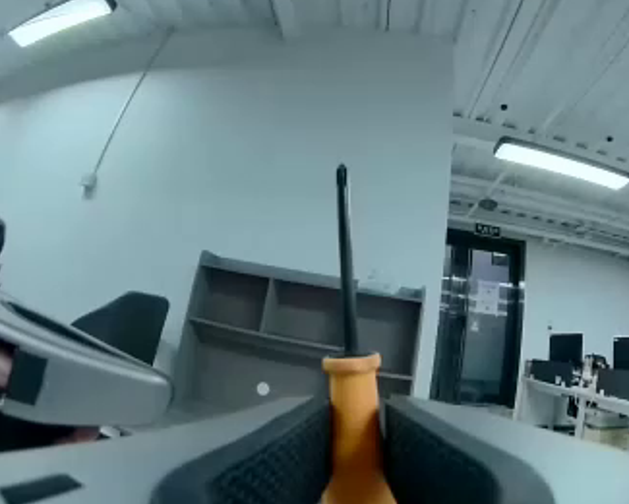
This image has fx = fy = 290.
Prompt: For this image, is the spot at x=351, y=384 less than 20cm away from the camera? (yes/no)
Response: Yes.

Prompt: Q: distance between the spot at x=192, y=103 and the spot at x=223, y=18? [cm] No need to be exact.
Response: Around 76cm.

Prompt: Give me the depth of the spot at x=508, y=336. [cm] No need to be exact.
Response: Around 326cm.

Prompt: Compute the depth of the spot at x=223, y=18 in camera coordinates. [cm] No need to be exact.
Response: Around 170cm.

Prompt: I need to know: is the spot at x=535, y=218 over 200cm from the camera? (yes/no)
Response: Yes.

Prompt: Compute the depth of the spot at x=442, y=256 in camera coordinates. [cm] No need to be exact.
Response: Around 111cm.

